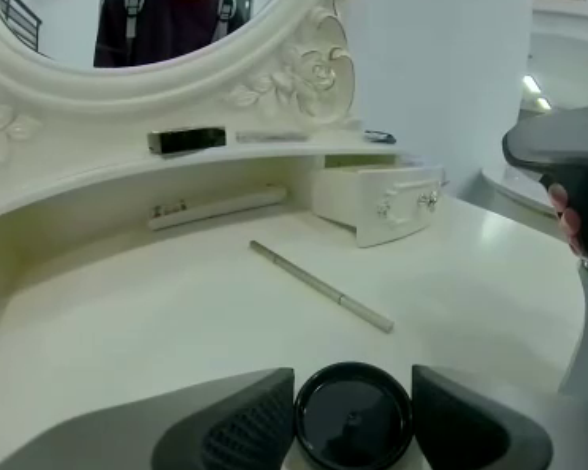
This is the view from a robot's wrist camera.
| closer to camera (the point at (449, 185) vs the point at (469, 190)) | point at (449, 185) |
| shallower of the point at (449, 318) and the point at (292, 166) | point at (449, 318) |
| the point at (411, 212) or the point at (563, 203) farther away | point at (411, 212) |
| the point at (439, 287) distance from lens (centimeters) | 17 |
| the point at (411, 212)–the point at (469, 190) distance (centimeters) | 94 |
